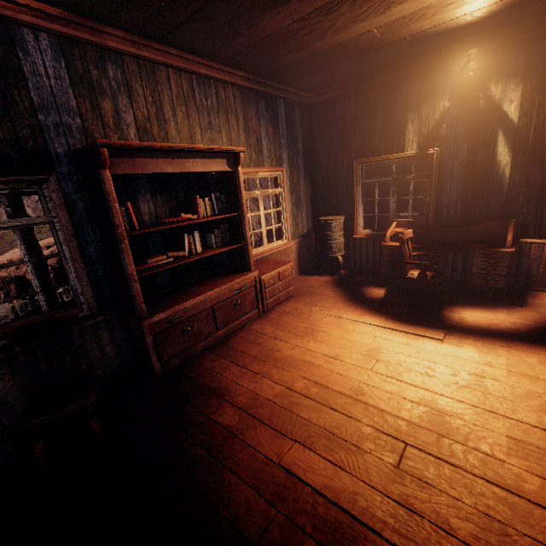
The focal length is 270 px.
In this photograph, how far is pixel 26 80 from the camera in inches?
103

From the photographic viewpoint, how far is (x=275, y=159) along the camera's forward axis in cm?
556

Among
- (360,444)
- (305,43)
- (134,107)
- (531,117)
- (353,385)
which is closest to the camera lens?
(360,444)

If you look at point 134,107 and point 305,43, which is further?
point 305,43

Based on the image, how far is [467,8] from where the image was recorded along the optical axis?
3350mm

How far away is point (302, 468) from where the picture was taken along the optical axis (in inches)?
83.0

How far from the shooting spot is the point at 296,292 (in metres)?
5.61

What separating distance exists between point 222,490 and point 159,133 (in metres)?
4.01

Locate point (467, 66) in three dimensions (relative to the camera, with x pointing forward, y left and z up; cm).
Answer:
(437, -311, 330)

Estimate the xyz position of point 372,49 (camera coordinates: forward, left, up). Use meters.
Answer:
(4.20, -1.53, 3.43)

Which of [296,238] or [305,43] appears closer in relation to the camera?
[305,43]

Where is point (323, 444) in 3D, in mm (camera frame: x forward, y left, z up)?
(2305, -429, -1451)

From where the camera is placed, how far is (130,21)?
2.96m

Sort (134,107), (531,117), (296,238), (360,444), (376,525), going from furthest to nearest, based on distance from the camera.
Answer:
(296,238)
(531,117)
(134,107)
(360,444)
(376,525)

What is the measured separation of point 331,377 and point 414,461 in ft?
3.63

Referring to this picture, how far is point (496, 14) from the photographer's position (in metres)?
3.57

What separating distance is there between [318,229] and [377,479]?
18.3 ft

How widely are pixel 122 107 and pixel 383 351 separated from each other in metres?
4.38

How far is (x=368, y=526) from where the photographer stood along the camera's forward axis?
174 cm

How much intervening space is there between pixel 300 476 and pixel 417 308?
334 cm

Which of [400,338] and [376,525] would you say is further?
[400,338]

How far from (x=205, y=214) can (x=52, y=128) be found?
6.22 feet

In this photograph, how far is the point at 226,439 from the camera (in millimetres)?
2443
